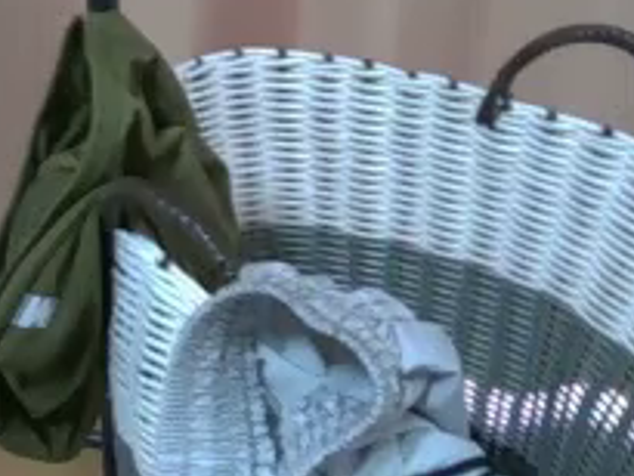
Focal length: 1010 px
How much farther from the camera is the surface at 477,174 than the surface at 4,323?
145mm
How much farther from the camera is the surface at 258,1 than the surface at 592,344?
186mm
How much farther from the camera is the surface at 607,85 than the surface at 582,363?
191mm
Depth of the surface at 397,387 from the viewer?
407mm
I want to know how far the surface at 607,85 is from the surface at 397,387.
556mm
